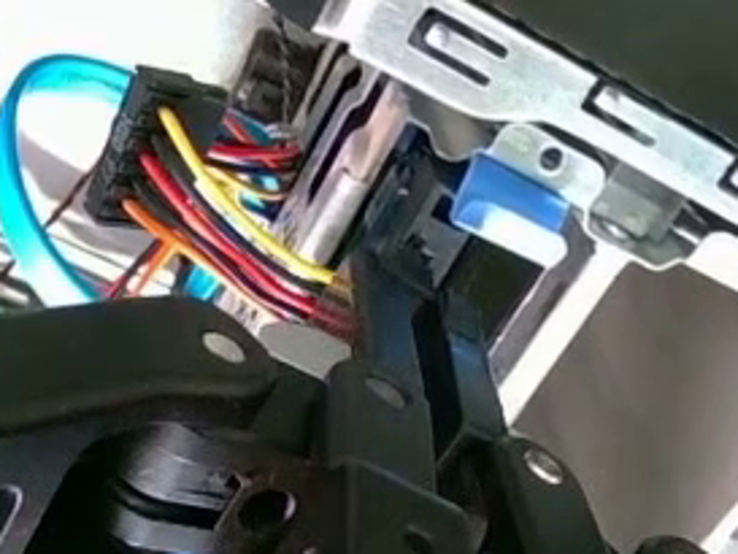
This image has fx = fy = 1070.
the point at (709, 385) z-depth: 8.7 inches
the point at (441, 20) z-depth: 5.3 inches
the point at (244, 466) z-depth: 4.4 inches
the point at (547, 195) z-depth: 6.1 inches
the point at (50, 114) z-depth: 12.0 inches
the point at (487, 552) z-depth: 4.5 inches
